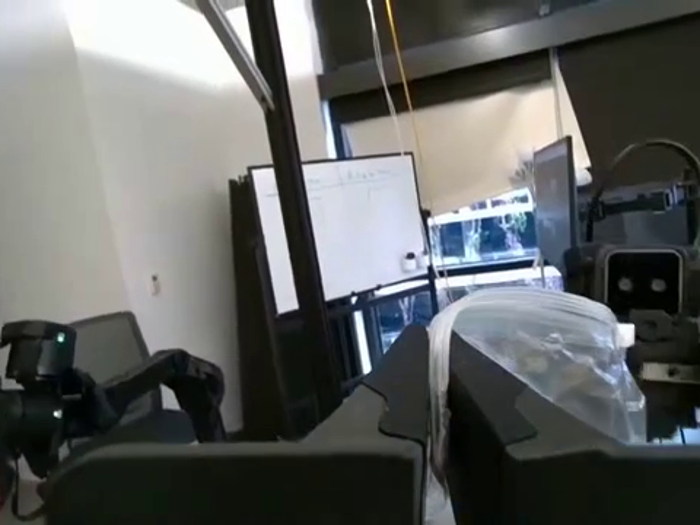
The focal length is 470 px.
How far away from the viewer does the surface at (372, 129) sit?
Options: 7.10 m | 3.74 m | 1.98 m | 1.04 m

3.74 m

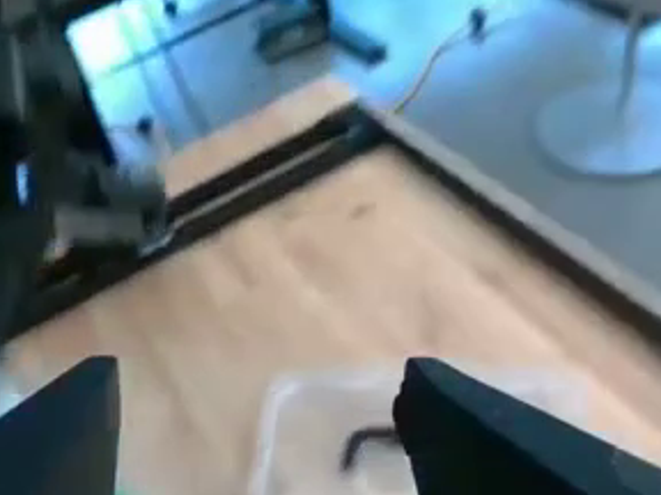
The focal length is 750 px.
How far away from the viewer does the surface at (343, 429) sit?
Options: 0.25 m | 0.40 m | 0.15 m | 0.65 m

0.65 m

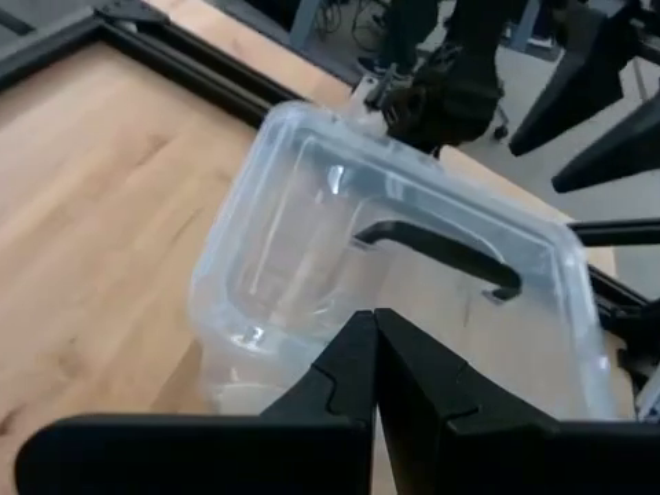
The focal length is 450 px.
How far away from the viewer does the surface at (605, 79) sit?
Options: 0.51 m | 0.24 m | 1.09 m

0.24 m

